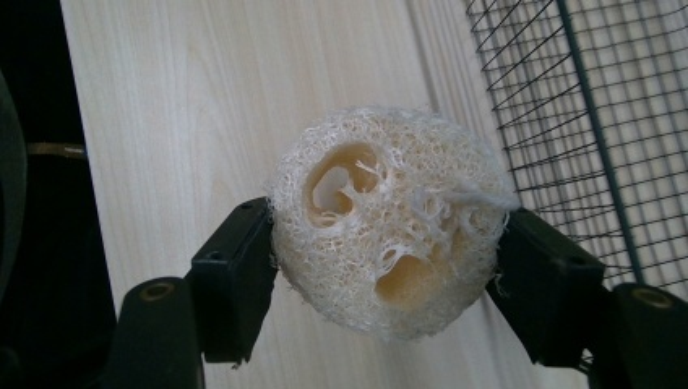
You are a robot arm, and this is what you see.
By my estimate, the spot at pixel 326,286 is 8.0 cm from the camera.
When the spot at pixel 495,242 and the spot at pixel 351,365 are compared by distance to the camera, the closer is the spot at pixel 495,242.
The distance between the lens and the spot at pixel 399,279 is 8.0 cm.
The spot at pixel 549,187 lies at roughly 21.9 cm from the camera.
